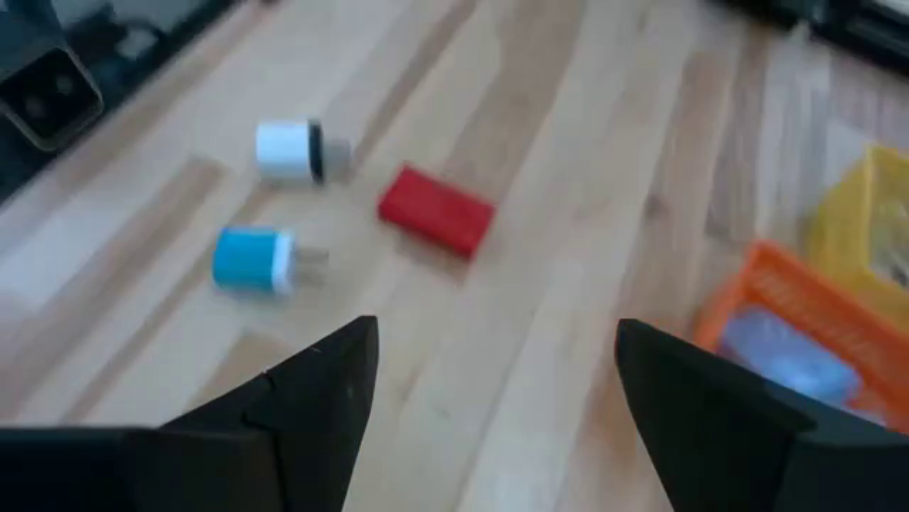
If the photo were rotated 180 degrees, which side would the white cube at pixel [291, 150] end up on, right or left? -> Right
If the red flat rectangle at pixel [436, 211] were pulled directly toward the white cube at pixel [291, 150], would it move to the right or left in the image? -> Left
From the camera's view, which side of the red flat rectangle at pixel [436, 211] should I push, left or right, to slide it toward the light-blue cube at pixel [256, 259]? -> Right
If y grows downward from the top of the photo, does the light-blue cube at pixel [256, 259] have a bigger y than the white cube at pixel [291, 150]? -> Yes
